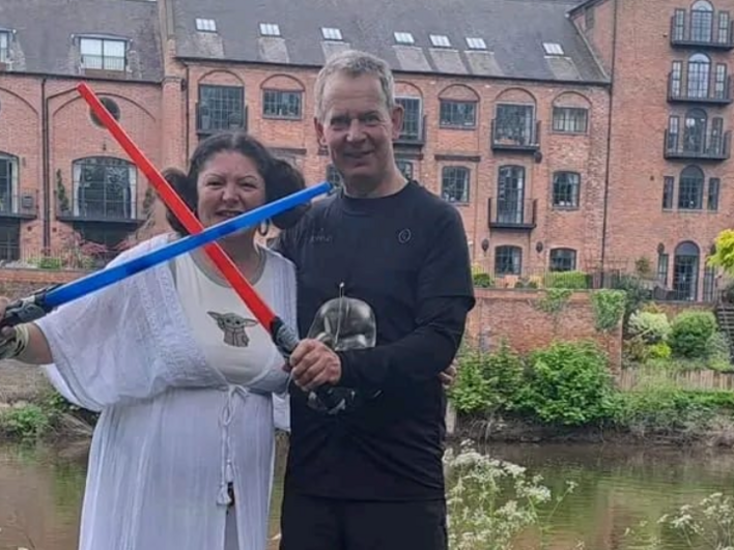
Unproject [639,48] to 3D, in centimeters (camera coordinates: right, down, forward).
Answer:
(693, -582, 2368)

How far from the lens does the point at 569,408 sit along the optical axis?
1518cm

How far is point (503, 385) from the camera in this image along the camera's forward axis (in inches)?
598

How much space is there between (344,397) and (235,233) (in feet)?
1.32

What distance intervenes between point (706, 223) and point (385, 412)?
24019 mm

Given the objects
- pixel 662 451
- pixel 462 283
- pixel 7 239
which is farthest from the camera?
pixel 7 239

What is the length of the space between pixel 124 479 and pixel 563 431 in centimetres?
1410

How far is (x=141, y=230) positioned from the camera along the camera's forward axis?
3009 mm

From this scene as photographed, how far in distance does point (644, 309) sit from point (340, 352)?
19327 mm

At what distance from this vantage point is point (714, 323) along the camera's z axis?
19406 mm

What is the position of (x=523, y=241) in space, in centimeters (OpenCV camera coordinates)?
(390, -84, 2310)

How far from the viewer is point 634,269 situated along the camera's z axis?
76.8ft

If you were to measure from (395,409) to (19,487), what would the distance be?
946 centimetres

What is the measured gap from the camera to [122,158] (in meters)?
21.0

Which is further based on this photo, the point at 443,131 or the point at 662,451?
the point at 443,131

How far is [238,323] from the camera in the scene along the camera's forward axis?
1.85 meters

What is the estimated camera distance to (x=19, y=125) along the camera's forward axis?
20.4m

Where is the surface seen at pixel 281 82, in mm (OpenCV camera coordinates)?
(-2049, -4615, 21363)

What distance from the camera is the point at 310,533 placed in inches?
73.8

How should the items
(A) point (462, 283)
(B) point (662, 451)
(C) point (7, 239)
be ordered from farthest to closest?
(C) point (7, 239) > (B) point (662, 451) > (A) point (462, 283)

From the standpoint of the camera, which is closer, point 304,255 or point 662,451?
point 304,255

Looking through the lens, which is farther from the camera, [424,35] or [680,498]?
[424,35]

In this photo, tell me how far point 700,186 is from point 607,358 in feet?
30.1
